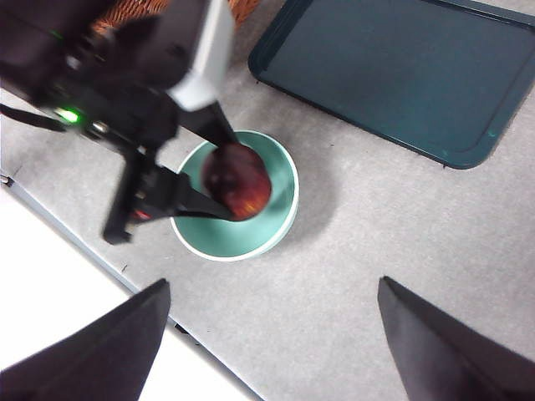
| distance from fingertips to the dark red fruit | 0.17 m. |
| distance from fingertips to the teal bowl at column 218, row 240 | 0.24 m. |
| distance from fingertips to the dark tray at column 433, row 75 | 0.32 m. |
